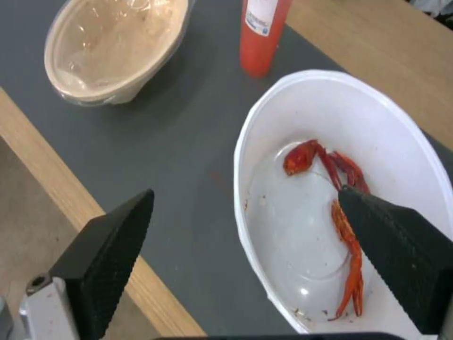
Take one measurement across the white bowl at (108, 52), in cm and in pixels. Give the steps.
Physical size ≈ 15.8 cm
Edges: (45, 52), (172, 52)
Apparent size = 172 − 45 = 127 px
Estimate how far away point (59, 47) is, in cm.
29.3
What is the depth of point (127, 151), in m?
0.32
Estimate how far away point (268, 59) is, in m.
0.36
